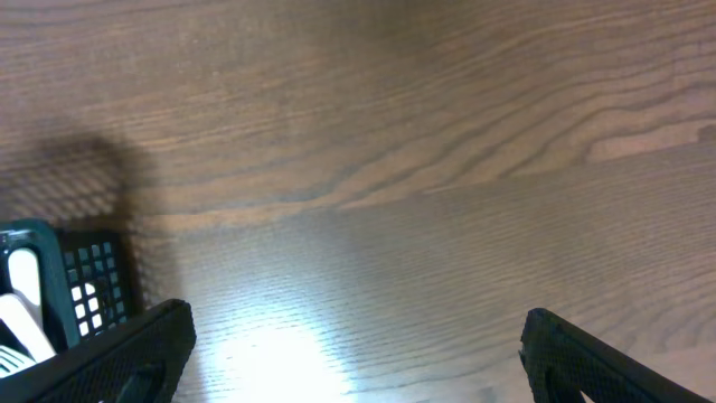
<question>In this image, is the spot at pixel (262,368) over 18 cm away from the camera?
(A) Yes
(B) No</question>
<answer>A</answer>
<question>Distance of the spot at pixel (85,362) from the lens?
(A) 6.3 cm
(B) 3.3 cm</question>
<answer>A</answer>
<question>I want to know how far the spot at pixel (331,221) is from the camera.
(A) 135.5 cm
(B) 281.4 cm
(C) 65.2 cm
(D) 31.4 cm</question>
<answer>D</answer>
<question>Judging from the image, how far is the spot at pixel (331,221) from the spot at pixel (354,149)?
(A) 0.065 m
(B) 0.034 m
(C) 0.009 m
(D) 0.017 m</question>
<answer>A</answer>
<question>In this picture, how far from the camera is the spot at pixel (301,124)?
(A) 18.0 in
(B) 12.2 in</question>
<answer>B</answer>
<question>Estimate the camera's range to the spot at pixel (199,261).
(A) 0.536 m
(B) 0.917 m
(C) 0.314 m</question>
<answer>C</answer>
